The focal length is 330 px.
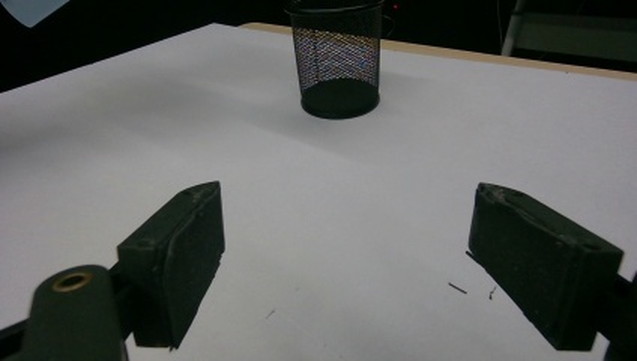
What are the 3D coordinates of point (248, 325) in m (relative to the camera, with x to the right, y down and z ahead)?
(-0.036, 0.075, 0.168)

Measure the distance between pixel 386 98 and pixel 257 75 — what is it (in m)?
0.175

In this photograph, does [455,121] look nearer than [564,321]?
No

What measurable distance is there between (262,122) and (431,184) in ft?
0.576

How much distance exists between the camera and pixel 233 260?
0.655 ft

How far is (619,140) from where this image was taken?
0.850 feet

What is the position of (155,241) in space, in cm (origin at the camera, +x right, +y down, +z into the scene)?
(-3.1, 1.2, 6.1)

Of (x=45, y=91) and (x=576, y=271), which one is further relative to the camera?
(x=45, y=91)

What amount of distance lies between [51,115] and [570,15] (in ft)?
5.662

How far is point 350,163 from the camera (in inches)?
10.44

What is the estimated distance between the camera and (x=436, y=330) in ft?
0.519

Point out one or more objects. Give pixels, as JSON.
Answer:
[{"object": "black wire-mesh metal cup", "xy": [335, 56]}]

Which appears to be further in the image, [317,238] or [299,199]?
[299,199]

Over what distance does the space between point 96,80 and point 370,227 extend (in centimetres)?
45.5

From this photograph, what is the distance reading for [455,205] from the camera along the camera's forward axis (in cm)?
22.0

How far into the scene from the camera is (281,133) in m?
0.309

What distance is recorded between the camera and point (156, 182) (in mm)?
266

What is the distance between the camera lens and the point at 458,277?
17.9 cm
